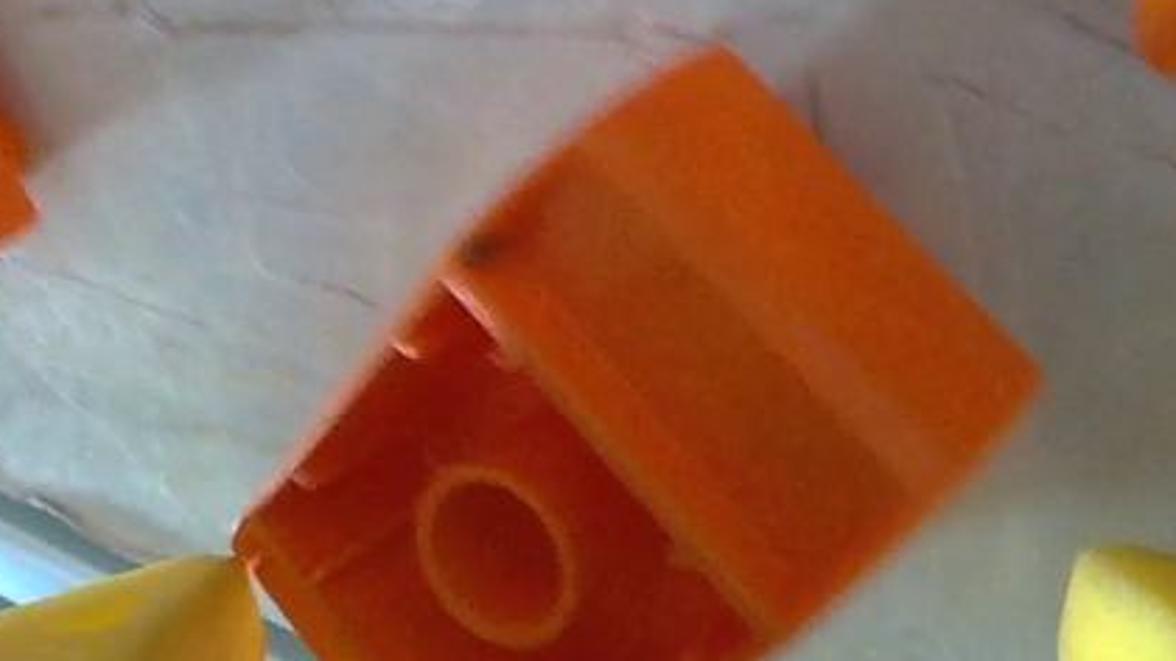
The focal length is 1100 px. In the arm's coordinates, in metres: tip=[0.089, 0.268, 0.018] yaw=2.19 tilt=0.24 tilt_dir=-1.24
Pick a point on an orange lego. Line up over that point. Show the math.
Orange lego: at (648, 443)
Going straight down, the gripper lands at: (679, 535)
Gap right in the picture: about 0.004 m
Gap up in the picture: about 0.028 m
Picture right, in the arm's axes = (cos(yaw), sin(yaw)) = (cos(2.19), sin(2.19)) = (-0.580, 0.814)
Picture up, in the arm's axes = (-sin(yaw), cos(yaw)) = (-0.814, -0.580)
Move = gap right * picture right + gap up * picture up = 0.004 * (-0.580, 0.814) + 0.028 * (-0.814, -0.580) = (-0.025, -0.013) m
Goal = tip + move = (0.089, 0.268) + (-0.025, -0.013) = (0.064, 0.255) m
Length of the move = sqrt((-0.025)^2 + (-0.013)^2) = 0.028 m
Already lined up (within 0.02 m)? 0.028 >= 0.02, so no
